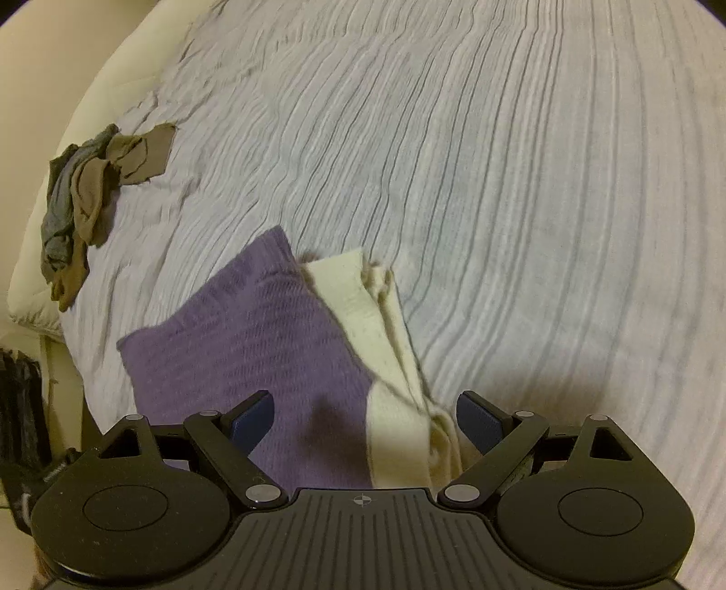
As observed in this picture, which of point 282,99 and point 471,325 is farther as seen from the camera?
point 282,99

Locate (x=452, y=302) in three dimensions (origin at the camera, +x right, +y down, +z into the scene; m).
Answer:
(0.059, -0.009, 0.222)

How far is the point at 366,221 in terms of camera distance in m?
0.269

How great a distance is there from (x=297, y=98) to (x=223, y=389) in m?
0.345

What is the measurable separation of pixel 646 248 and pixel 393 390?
0.644ft

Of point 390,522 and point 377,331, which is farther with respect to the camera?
point 377,331

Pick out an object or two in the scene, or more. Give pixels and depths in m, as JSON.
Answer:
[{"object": "striped bedspread", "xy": [521, 204], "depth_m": 0.206}]

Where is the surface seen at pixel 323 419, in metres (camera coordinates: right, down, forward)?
(-0.027, 0.070, 0.221)

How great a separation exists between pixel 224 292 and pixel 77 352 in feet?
1.768

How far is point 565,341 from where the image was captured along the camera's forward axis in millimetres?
180

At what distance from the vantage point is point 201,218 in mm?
406

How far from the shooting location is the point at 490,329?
20.6cm

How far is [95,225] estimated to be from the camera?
0.465m

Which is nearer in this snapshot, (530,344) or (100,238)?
(530,344)

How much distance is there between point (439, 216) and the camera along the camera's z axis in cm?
23.4

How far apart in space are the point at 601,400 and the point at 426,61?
334 millimetres

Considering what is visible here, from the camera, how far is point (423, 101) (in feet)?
0.857

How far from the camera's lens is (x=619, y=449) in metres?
0.065
